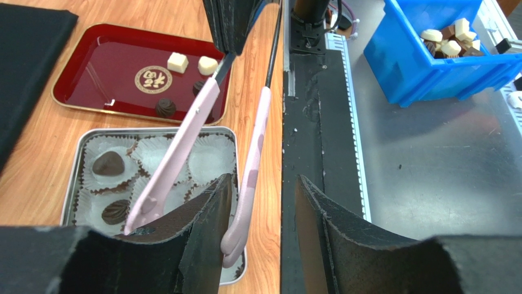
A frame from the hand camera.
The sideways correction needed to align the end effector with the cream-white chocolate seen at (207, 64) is 9.5 centimetres to the left.
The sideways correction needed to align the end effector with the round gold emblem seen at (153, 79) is 17.7 centimetres to the left.
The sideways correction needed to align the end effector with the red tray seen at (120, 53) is 23.6 centimetres to the left.
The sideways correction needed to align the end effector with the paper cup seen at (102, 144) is 20.2 centimetres to the left.
